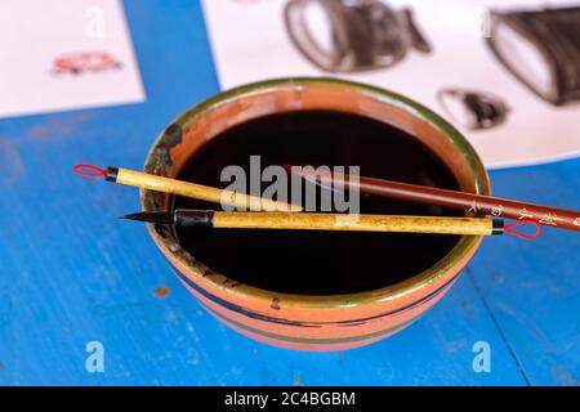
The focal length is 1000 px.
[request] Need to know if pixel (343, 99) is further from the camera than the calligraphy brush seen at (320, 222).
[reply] Yep.
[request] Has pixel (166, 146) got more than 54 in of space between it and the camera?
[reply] Nope.
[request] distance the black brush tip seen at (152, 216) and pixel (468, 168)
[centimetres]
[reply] Approximately 19.4 cm.
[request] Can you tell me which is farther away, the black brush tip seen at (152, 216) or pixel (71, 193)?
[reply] Pixel (71, 193).
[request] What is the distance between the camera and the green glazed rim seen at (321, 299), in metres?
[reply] Approximately 0.533 m.
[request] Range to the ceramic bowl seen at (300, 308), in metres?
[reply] Approximately 0.531 m.
